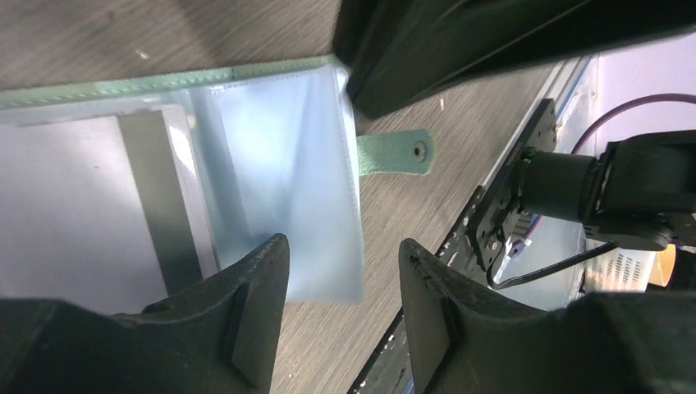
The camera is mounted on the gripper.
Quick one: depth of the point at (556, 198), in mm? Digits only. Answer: 317
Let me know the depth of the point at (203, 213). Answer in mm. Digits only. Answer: 132
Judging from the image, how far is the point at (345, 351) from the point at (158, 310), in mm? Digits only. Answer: 169
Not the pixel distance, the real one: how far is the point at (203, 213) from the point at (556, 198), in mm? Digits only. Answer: 304
